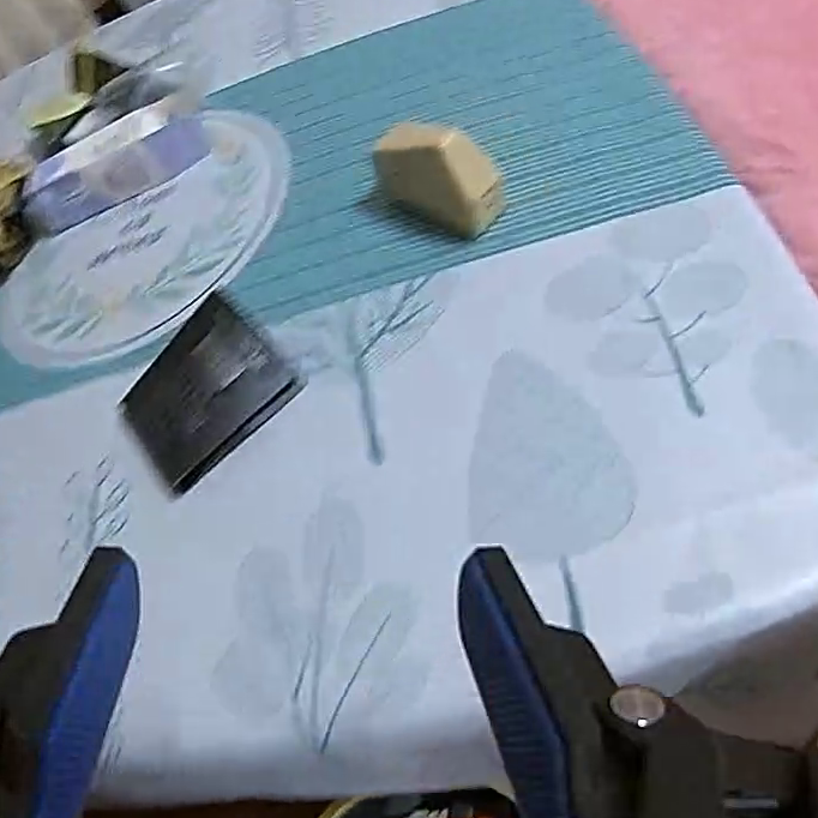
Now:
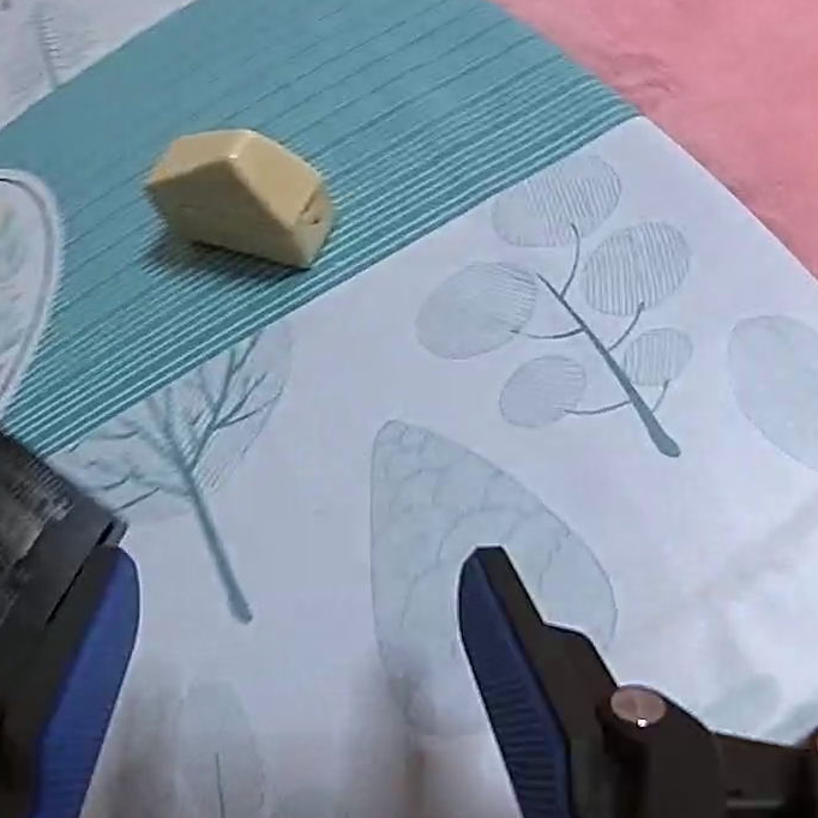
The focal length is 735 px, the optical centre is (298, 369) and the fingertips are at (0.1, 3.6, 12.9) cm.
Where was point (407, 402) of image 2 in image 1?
[525, 341]
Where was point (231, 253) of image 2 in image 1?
[423, 215]
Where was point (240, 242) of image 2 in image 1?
[432, 209]
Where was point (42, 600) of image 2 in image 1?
[228, 424]
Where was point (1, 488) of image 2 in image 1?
[216, 338]
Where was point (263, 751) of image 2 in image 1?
[366, 552]
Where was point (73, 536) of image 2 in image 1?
[261, 383]
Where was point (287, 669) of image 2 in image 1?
[398, 498]
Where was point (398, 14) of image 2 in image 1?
[587, 66]
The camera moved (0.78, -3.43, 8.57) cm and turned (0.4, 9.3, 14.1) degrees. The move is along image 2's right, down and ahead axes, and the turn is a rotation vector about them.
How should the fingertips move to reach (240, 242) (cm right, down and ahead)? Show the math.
Match in image 1: (432, 209)
Lens distortion: too large to triangulate
Depth by eye ~ 24.7 cm
Right of the camera = (x - centre x) * depth / focal length = (240 - 298) * 24.7 / 735 = -1.9 cm
Down from the camera = (y - centre y) * depth / focal length = (242 - 369) * 24.7 / 735 = -4.3 cm
Offset = (right, down, depth) - fingertips = (-1.9, -4.3, 24.7) - (0.1, 3.6, 12.9) = (-2.0, -7.9, 11.8) cm
Would the fingertips close on that exact spot? no
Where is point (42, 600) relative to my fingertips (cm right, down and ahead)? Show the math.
Match in image 1: (228, 424)
Lens distortion: too large to triangulate
Depth by eye ~ 20.6 cm
Right of the camera ~ -7.8 cm
Down from the camera ~ 7.0 cm
Offset = (right, down, depth) - fingertips = (-7.8, 7.0, 20.6) - (0.1, 3.6, 12.9) = (-7.9, 3.4, 7.7) cm
Would the fingertips close on that exact spot? no
